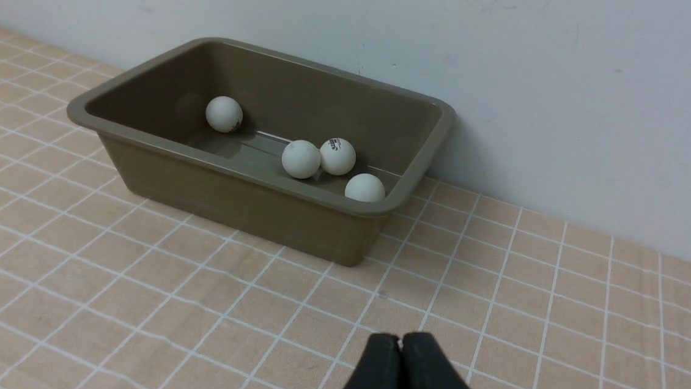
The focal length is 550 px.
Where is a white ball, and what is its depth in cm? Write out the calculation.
Pixel: (222, 112)
Edge pixels: (211, 126), (236, 102)
Size in the image = √((236 − 211)² + (126 − 102)²) = 35 px
Physical size ≈ 3.9 cm
Depth = focal length × physical size / size in the image = 550 × 3.9 / 35 = 61.3 cm
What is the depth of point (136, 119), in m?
0.54
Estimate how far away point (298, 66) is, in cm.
59.9
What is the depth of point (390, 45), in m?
0.57
